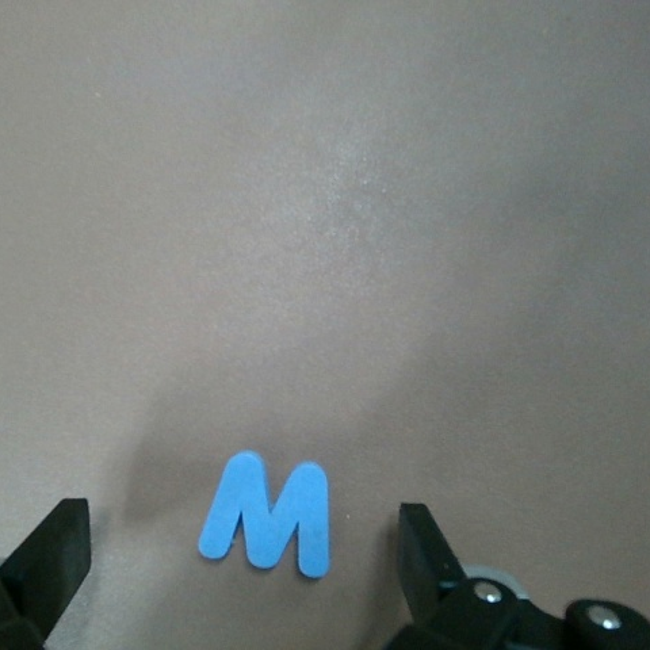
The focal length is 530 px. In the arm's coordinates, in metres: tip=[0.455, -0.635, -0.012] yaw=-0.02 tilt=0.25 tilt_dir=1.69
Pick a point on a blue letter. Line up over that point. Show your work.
Blue letter: at (241, 494)
Spot straight below the gripper: (244, 529)
Offset right in the picture ≈ 0.001 m
Offset up in the picture ≈ 0.012 m
Picture right, in the arm's axes = (cos(yaw), sin(yaw)) = (cos(-0.02), sin(-0.02)) = (1.000, -0.020)
Picture up, in the arm's axes = (-sin(yaw), cos(yaw)) = (0.020, 1.000)
Move = offset right × picture right + offset up × picture up = 0.001 × (1.000, -0.020) + 0.012 × (0.020, 1.000) = (0.001, 0.012) m
New position = tip + move = (0.455, -0.635) + (0.001, 0.012) = (0.456, -0.623) m
Distance to move = √(0.001² + 0.012²) = 0.012 m
Lined up before the move (within 0.02 m)? 0.012 < 0.02, so yes
